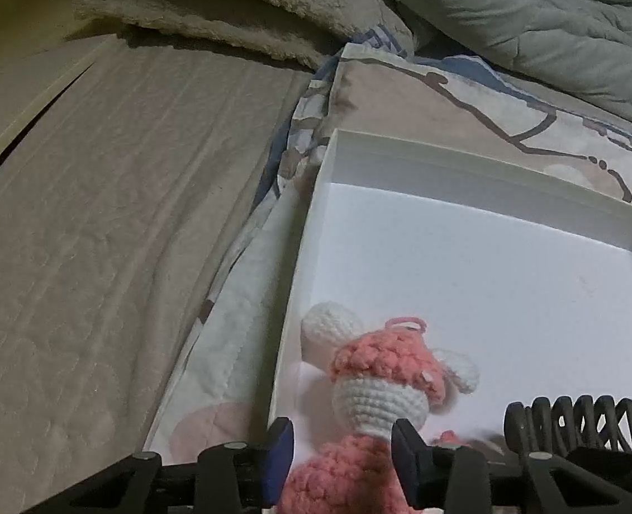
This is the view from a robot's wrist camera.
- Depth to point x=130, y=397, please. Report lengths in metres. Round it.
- 0.22 m
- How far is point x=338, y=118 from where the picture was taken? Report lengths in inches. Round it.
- 14 in
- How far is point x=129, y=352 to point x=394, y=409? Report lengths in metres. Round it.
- 0.17 m
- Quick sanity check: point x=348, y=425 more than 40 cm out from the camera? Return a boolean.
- False
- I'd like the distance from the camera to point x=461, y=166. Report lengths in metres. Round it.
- 0.31 m
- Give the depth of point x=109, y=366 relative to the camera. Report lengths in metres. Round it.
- 0.23 m
